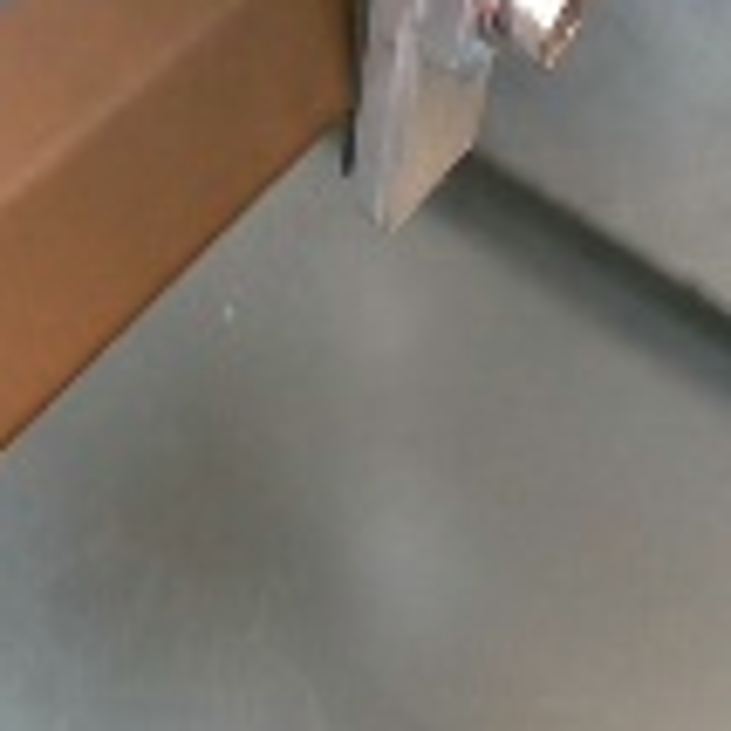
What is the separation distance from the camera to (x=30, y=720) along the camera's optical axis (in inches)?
7.61

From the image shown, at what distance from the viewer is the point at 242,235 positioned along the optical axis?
24.3 centimetres

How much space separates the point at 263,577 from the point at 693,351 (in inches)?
4.15

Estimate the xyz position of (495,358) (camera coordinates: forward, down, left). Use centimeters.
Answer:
(24.0, -0.1, -2.8)

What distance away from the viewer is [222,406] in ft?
0.740

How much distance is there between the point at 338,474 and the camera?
0.223 metres

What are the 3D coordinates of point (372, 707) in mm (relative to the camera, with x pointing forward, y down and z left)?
(205, 48, -1)

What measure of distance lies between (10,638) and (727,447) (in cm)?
15.2

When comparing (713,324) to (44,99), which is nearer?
(44,99)

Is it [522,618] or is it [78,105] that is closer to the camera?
[78,105]

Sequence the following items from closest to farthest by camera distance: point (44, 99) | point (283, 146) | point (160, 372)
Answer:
point (44, 99) < point (283, 146) < point (160, 372)

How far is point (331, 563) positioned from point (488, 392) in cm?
4.7

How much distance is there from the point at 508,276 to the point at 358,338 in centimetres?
3.8

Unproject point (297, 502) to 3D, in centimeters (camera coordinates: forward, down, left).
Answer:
(21.9, 2.1, 1.4)

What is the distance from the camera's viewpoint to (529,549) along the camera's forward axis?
0.223 metres

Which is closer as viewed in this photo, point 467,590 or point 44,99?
point 44,99

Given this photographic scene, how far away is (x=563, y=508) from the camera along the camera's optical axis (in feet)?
0.748

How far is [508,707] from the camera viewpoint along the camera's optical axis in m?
0.209

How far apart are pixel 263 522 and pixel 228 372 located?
27mm

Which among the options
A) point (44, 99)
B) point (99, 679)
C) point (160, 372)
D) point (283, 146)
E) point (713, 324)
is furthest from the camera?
point (713, 324)

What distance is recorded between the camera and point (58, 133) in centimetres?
11.2

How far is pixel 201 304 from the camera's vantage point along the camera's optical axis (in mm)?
235

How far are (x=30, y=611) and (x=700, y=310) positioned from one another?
0.510 ft
